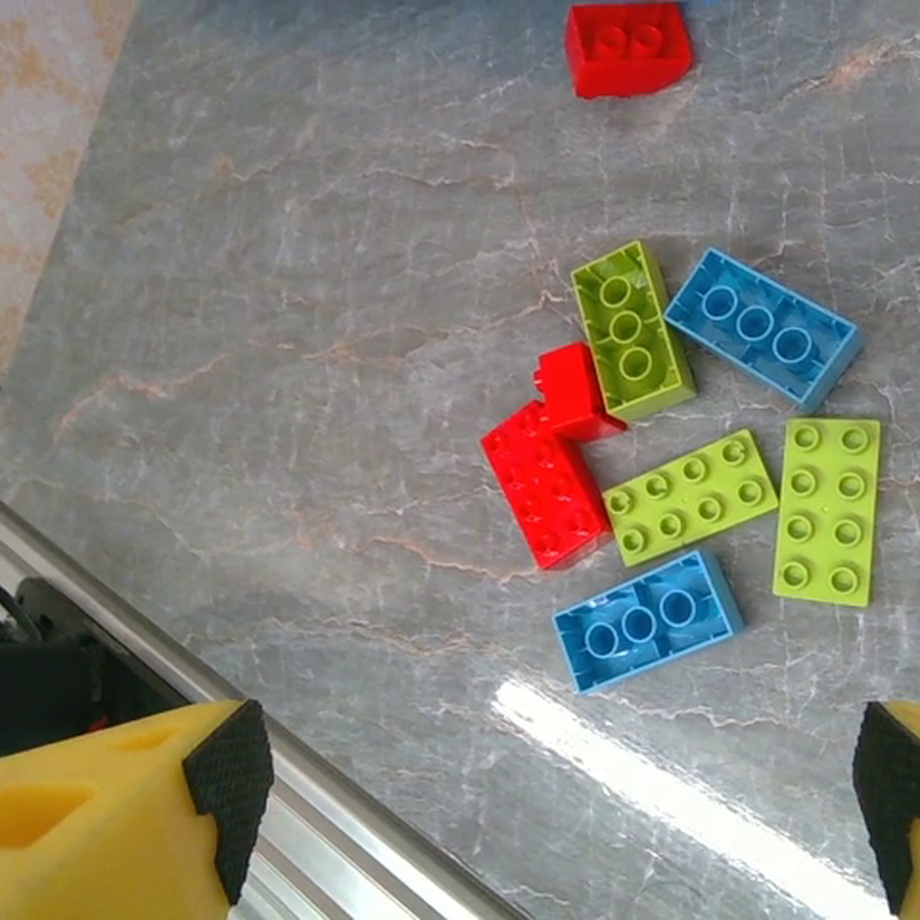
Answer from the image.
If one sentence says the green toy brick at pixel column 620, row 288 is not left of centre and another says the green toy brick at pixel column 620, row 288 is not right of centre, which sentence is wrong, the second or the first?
the second
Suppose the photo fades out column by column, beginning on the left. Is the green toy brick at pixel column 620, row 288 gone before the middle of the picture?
no
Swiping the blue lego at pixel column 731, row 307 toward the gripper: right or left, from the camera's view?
left
